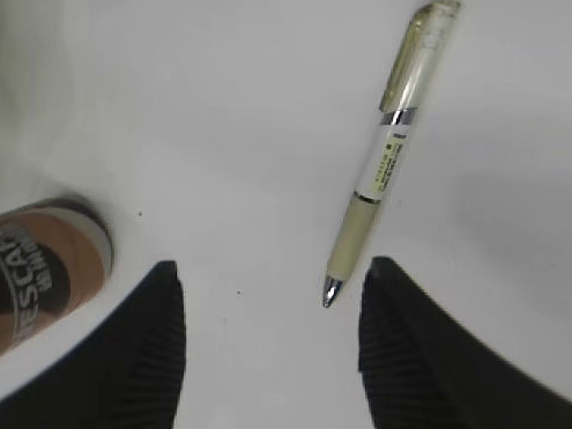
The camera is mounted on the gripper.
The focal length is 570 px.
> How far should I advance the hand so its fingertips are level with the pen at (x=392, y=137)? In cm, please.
10.8
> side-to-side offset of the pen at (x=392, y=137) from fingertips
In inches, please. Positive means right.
+2.0
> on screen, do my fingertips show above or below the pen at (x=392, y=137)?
below
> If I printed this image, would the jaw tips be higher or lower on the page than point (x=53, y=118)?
lower
